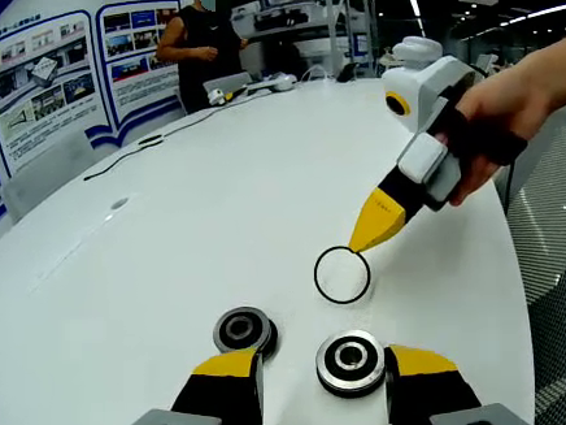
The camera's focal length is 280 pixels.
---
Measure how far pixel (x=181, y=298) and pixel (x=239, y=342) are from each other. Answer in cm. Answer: 9.8 centimeters
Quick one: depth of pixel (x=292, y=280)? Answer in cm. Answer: 23.3 centimeters
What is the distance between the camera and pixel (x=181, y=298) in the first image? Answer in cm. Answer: 23.7 centimeters
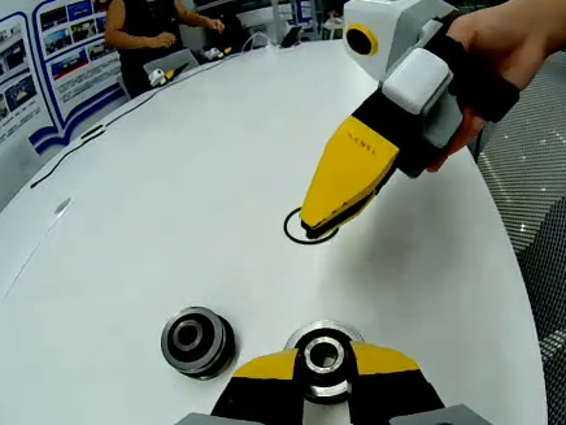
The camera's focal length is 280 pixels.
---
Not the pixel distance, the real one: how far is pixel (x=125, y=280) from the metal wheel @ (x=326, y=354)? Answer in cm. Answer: 18.3 centimeters
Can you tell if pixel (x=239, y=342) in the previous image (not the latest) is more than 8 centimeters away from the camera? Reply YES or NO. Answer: YES
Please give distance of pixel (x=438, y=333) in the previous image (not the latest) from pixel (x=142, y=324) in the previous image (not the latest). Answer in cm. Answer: 24.6 centimeters
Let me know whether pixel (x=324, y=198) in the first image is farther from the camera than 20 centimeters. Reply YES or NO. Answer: YES
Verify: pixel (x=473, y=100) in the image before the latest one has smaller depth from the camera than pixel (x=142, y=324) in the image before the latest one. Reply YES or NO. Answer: YES
